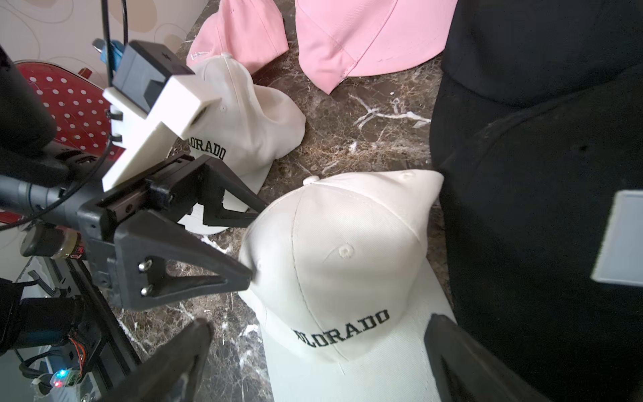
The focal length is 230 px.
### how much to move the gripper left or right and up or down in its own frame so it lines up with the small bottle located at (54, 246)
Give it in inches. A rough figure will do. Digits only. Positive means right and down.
-14, 4

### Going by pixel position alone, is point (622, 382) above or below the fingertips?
below

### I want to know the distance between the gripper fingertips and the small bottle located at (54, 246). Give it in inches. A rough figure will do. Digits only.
17

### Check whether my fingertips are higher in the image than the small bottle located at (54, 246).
no

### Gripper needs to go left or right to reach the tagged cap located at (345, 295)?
right

